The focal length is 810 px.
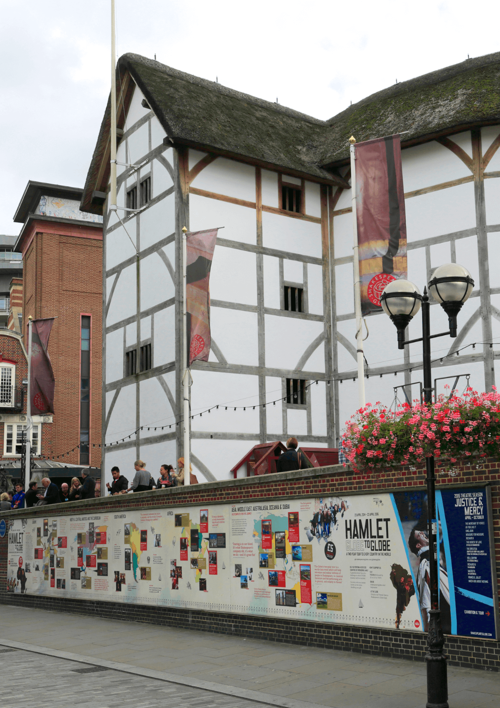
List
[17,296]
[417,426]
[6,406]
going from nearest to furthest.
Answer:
1. [417,426]
2. [6,406]
3. [17,296]

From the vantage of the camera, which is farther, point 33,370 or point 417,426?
point 33,370

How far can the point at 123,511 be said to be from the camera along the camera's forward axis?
15031 millimetres

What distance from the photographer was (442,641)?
7.40 meters

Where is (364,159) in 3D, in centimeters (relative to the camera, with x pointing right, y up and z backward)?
(218, 369, -1533)

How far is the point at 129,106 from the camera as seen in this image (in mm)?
25781

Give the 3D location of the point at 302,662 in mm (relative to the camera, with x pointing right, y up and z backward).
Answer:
(648, -3800, -9930)

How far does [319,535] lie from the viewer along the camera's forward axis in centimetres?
1093

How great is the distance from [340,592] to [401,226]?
7.13 m

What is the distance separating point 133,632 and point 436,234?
1373 cm

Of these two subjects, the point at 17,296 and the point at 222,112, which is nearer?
the point at 222,112

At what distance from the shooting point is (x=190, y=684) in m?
8.88

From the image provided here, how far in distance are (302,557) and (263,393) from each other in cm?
1153

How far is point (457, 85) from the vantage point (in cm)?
2348

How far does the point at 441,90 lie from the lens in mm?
23953

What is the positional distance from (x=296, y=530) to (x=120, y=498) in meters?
4.88

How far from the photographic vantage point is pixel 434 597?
24.6 ft

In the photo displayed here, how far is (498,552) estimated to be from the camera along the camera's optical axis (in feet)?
28.5

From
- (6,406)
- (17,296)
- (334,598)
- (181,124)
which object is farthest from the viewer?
(17,296)

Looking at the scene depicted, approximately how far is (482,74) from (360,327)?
12.3m

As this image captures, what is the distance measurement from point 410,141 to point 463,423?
53.3 feet

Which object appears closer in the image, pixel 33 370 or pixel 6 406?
pixel 33 370

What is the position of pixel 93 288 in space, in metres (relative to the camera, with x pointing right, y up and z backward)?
(-9.49, 3.97, -48.84)
